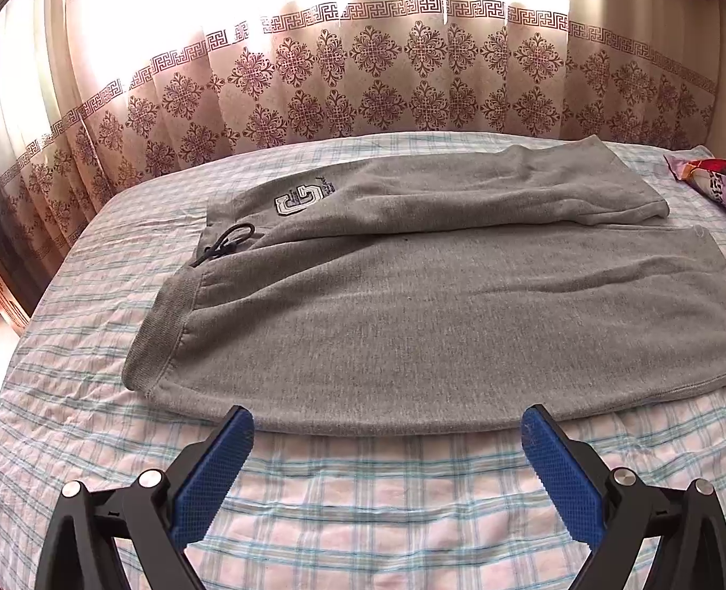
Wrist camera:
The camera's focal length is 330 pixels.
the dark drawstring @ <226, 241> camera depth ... 33.6cm.
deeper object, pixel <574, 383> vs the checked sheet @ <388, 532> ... Pixel <574, 383>.
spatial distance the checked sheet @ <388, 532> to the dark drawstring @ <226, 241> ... 31.4cm.
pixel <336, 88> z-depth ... 65.5cm.
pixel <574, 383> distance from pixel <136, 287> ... 50.7cm.
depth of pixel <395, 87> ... 72.7cm.
